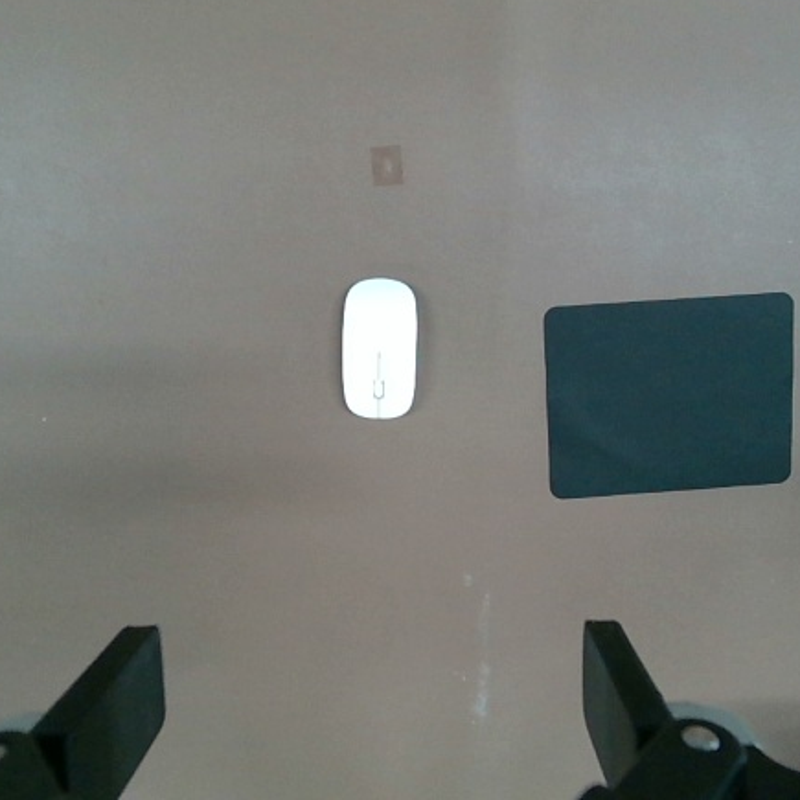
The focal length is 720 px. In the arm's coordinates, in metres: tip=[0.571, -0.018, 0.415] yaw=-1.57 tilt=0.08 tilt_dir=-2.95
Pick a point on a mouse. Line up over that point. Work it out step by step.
Mouse: pixel (381, 350)
Where the gripper would land: (400, 360)
Gap right in the image ≈ -0.015 m
Gap up in the image ≈ 0.009 m
Image right, in the arm's axes = (cos(yaw), sin(yaw)) = (cos(-1.57), sin(-1.57)) = (0.001, -1.000)
Image up, in the arm's axes = (-sin(yaw), cos(yaw)) = (1.000, 0.001)
Move = gap right · image right + gap up · image up = -0.015 · (0.001, -1.000) + 0.009 · (1.000, 0.001) = (0.009, 0.015) m
New position = tip + move = (0.571, -0.018) + (0.009, 0.015) = (0.580, -0.003) m
Distance to move = √(0.009² + 0.015²) = 0.017 m
Lined up already (within 0.02 m)? 0.017 < 0.02, so yes
